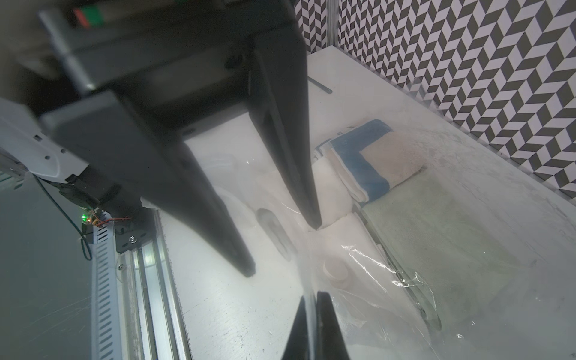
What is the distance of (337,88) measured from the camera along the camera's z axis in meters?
0.638

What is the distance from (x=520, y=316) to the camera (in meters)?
0.295

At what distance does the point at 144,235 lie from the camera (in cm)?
39.6

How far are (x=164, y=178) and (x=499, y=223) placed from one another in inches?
20.60

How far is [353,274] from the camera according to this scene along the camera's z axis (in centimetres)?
33.0

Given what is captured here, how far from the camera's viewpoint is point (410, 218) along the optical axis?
369 mm

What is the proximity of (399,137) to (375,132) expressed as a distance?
5.8 centimetres

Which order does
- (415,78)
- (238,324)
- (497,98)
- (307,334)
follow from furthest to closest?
(415,78) → (497,98) → (238,324) → (307,334)

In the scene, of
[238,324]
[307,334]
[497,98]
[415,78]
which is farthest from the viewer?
[415,78]

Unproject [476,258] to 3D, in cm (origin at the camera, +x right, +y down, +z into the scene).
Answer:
(30.0, 11.4, 33.1)

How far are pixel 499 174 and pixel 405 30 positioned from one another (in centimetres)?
38.7

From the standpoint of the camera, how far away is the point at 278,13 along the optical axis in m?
0.068

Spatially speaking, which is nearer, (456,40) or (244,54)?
(244,54)

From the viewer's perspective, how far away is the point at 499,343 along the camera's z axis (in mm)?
281

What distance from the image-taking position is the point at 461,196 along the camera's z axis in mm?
404

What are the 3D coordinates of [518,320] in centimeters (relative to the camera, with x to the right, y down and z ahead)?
(32.7, 18.6, 29.3)

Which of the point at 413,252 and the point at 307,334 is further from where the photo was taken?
the point at 413,252

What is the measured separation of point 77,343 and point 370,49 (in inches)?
35.84

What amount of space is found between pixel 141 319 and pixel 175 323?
0.200 ft

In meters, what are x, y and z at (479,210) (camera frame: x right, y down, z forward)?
(0.355, 0.047, 0.386)

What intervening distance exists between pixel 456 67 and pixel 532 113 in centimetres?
16.5

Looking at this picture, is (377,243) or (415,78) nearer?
(377,243)

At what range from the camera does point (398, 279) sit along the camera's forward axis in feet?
1.041
